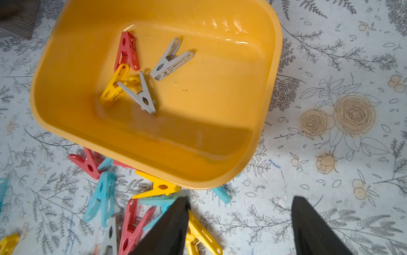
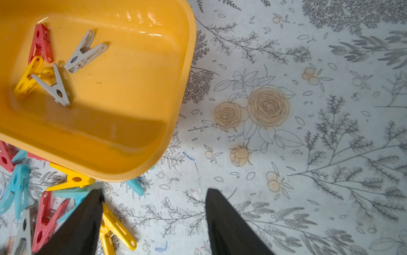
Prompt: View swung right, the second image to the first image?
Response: no

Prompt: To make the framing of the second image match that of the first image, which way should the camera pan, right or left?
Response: left

